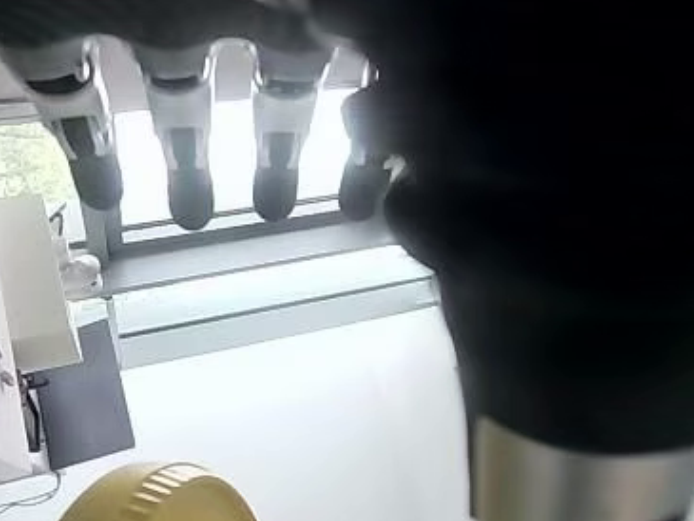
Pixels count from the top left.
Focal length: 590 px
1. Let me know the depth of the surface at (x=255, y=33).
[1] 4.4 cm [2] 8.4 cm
2
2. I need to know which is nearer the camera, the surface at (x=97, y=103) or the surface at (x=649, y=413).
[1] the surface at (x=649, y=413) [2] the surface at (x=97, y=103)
1
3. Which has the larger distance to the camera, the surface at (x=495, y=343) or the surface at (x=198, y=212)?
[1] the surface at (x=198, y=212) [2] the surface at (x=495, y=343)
1
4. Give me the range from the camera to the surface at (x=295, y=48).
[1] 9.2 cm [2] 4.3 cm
1
